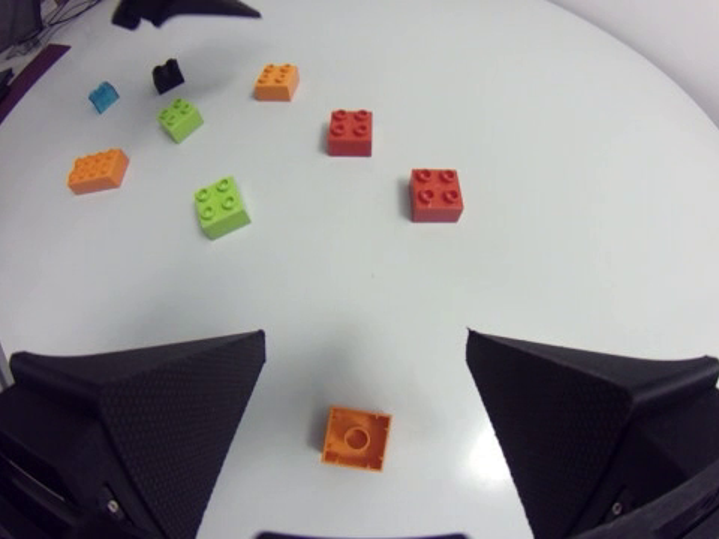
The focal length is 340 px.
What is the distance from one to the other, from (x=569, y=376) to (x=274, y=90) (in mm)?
291

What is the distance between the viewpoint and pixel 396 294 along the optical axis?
20.8cm

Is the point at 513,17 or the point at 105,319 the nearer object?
the point at 105,319

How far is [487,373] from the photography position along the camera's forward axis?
3.89 inches

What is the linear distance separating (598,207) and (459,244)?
0.451 ft

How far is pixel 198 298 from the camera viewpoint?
0.207m

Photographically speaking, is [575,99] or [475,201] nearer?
[475,201]

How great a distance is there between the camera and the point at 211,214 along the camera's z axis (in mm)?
205

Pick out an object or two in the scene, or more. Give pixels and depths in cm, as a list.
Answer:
- square orange brick (355, 439): 16.1 cm

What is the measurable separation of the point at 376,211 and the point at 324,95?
0.130 m

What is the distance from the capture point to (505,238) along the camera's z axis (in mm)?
221

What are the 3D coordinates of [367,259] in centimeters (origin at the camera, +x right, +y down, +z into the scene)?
(0.5, -0.6, 21.6)

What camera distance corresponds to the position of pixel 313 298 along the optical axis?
207 mm

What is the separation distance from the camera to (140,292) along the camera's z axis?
209 millimetres

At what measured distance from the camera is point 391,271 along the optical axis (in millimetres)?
213

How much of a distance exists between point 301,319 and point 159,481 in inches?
6.03

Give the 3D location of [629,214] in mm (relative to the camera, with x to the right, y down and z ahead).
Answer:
(238, -45, 228)

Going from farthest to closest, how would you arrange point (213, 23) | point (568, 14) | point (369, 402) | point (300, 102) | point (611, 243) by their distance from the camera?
point (568, 14) → point (213, 23) → point (300, 102) → point (611, 243) → point (369, 402)
